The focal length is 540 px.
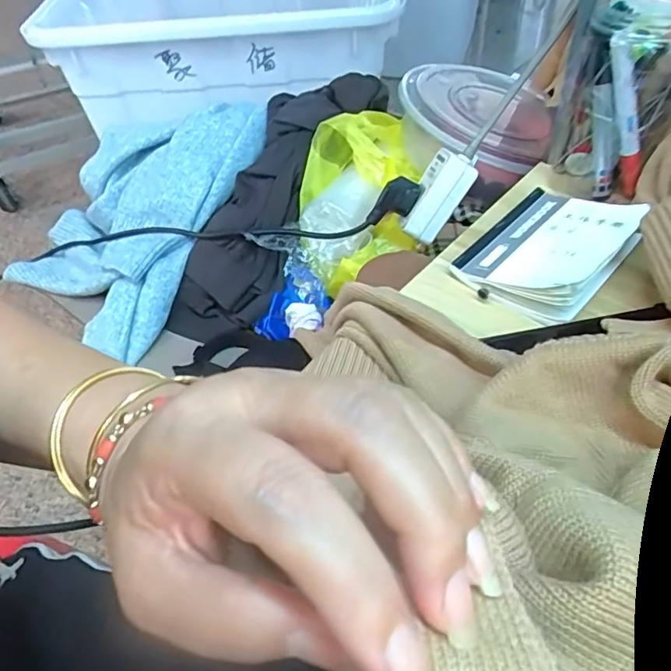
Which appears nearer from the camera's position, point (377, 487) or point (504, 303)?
point (377, 487)

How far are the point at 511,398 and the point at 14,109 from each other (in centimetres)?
232.6

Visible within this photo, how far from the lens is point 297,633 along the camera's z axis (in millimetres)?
128

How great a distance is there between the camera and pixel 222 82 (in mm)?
1094

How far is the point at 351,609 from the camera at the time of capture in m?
0.103

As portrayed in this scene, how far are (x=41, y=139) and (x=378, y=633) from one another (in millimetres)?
2161

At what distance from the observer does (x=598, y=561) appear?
0.542ft

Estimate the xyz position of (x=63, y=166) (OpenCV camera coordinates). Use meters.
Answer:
(-0.916, -0.567, 1.819)

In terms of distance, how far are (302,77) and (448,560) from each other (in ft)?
3.711

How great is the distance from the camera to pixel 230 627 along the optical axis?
5.24 inches

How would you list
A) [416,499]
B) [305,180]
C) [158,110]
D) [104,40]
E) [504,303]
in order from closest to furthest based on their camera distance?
[416,499]
[504,303]
[305,180]
[104,40]
[158,110]

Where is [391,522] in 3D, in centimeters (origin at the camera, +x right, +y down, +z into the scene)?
(1.2, 4.0, 11.6)

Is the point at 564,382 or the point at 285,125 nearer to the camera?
the point at 564,382

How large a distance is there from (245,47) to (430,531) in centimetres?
110.7

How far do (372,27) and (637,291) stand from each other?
2.626ft

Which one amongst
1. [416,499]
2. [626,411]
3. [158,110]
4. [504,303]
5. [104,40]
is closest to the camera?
[416,499]

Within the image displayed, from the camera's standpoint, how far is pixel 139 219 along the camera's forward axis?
25.88 inches

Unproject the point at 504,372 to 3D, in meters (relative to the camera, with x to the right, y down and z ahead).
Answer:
(0.096, 0.021, 0.306)

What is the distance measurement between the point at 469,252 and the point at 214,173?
0.355m

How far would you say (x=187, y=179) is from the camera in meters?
0.649

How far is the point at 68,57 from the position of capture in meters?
1.028

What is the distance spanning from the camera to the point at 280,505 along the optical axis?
109 mm

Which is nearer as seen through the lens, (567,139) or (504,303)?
(504,303)
